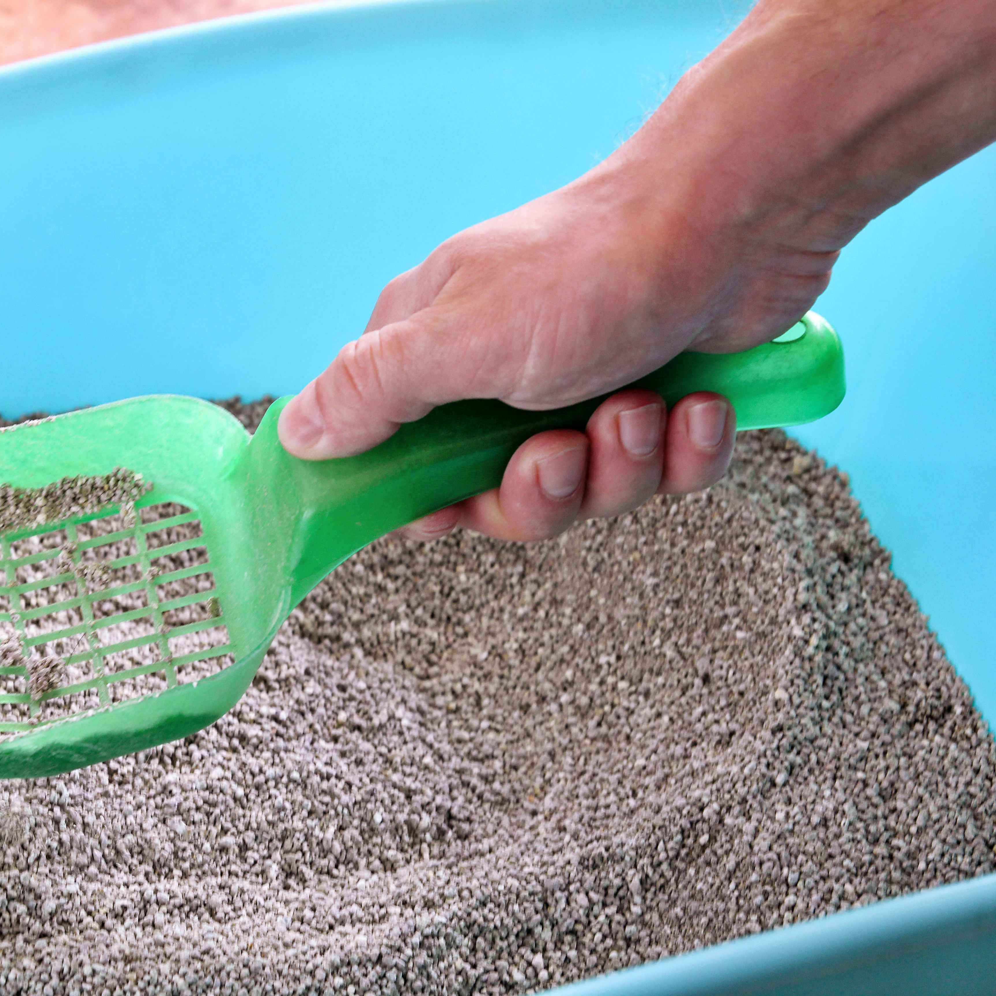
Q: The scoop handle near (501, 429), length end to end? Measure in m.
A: About 0.124 m, I think.
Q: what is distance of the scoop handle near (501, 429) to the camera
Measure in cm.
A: Close to 39.2 cm.
